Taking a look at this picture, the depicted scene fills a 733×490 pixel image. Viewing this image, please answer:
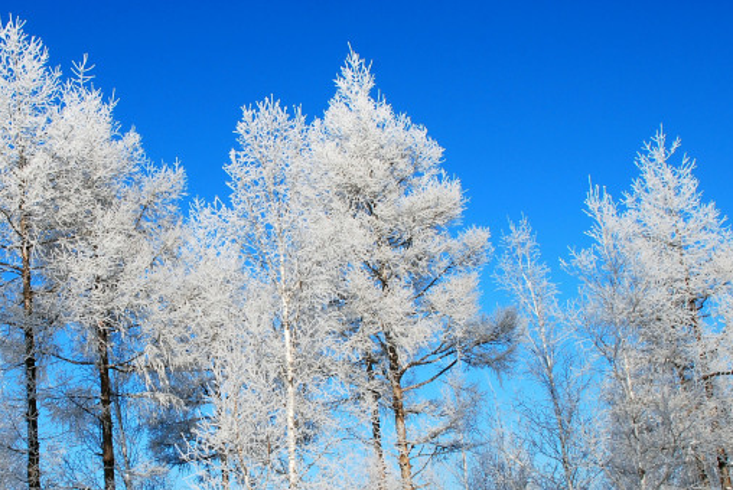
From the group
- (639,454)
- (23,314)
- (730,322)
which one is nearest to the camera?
(23,314)

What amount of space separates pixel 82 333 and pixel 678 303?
12010 mm

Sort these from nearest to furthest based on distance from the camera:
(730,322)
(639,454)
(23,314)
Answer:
(23,314) < (639,454) < (730,322)

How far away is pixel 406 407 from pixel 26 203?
7.13 meters

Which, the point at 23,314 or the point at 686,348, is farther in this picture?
the point at 686,348

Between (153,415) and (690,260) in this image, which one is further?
(690,260)

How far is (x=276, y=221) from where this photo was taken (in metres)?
10.9

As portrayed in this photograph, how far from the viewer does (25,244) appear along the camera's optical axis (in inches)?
445

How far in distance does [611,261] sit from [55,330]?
10423 millimetres

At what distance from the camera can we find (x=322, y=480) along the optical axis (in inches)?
365

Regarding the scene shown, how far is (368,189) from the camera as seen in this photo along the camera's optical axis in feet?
43.9

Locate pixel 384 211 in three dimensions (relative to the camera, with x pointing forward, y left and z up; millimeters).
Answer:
(13030, -254, 560)

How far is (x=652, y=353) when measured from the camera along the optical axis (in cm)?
1550

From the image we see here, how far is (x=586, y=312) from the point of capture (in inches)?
565

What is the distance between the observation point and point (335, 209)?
1307 centimetres

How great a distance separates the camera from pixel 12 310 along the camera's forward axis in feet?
36.0

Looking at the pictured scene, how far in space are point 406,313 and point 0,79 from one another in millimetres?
7843

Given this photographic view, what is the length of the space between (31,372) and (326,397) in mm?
4771

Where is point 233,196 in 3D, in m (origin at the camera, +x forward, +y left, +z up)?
(11.06, 2.08, 0.72)

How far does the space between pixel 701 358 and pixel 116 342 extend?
37.8ft

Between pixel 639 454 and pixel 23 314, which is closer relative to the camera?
pixel 23 314

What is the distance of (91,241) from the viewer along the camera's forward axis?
11443 millimetres

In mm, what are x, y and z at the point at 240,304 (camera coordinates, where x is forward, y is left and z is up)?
(10666, 1916, -910)
